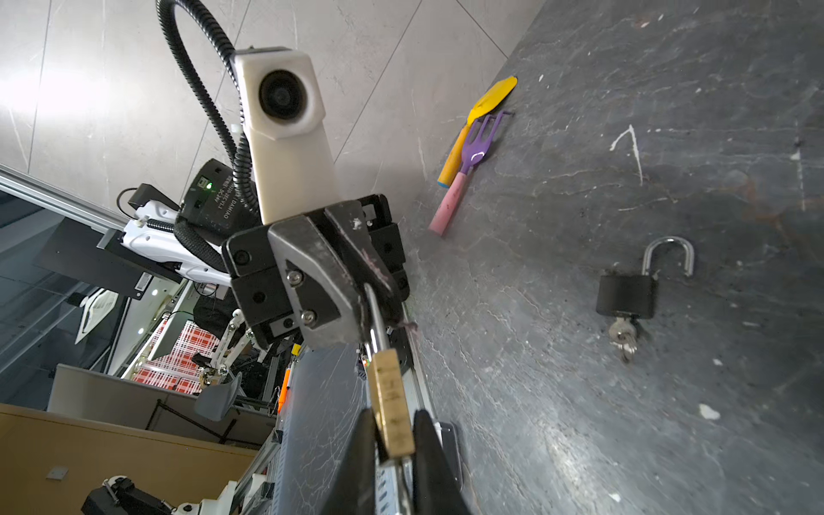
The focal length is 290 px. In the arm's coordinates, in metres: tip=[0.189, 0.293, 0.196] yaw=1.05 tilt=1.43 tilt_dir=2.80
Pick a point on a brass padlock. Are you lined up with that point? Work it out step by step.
Brass padlock: at (391, 404)
Going straight down, the gripper lands at: (642, 507)
Offset right in the picture: about 0.016 m (measured in the arm's xy plane; from this camera angle, the point appears left of the landing spot)
Offset up in the picture: about -0.004 m
Picture right, in the arm's axes = (cos(yaw), sin(yaw)) = (cos(1.05), sin(1.05)) = (0.498, 0.867)
Picture up, in the arm's axes = (-sin(yaw), cos(yaw)) = (-0.867, 0.498)
Move = offset right * picture right + offset up * picture up = 0.016 * (0.498, 0.867) + (-0.004) * (-0.867, 0.498) = (0.011, 0.012) m
Goal = tip + move = (0.189, 0.293) + (0.011, 0.012) = (0.200, 0.305) m
Distance to move = sqrt(0.011^2 + 0.012^2) = 0.016 m
Lined up (within 0.02 m)? 0.016 < 0.02, so yes
